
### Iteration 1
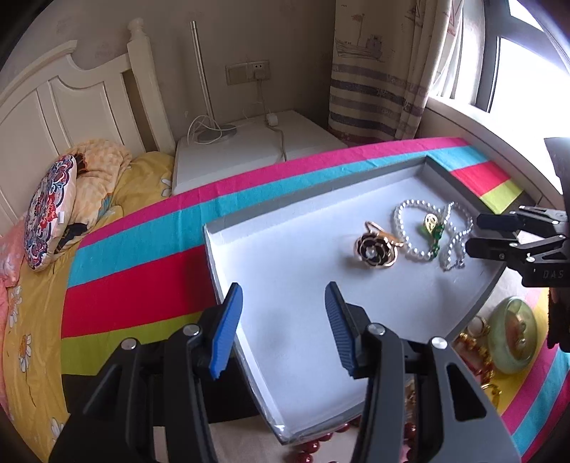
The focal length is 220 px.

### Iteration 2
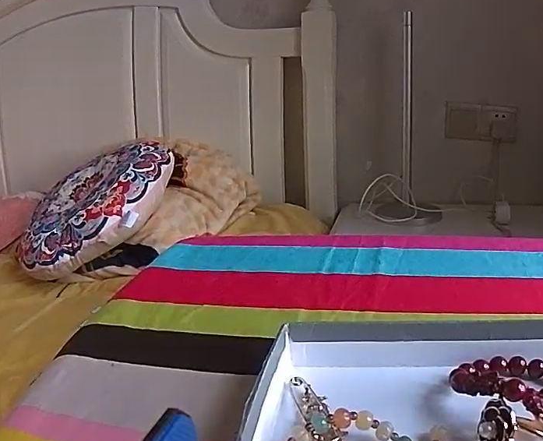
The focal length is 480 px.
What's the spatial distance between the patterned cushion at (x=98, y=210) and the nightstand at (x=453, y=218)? 0.723 m
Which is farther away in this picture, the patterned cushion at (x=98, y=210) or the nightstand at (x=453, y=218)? the nightstand
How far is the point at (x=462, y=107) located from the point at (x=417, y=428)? 0.977 m
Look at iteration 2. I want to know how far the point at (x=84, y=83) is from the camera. 1.231 m
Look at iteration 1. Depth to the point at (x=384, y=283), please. 0.159 m
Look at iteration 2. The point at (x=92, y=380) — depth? 0.302 m
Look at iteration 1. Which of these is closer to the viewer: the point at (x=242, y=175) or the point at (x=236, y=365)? the point at (x=236, y=365)
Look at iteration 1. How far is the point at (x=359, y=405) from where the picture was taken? 0.099 m
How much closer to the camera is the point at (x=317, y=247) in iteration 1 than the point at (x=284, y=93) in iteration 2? 0.934 m
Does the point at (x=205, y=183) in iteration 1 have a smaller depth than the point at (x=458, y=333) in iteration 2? no
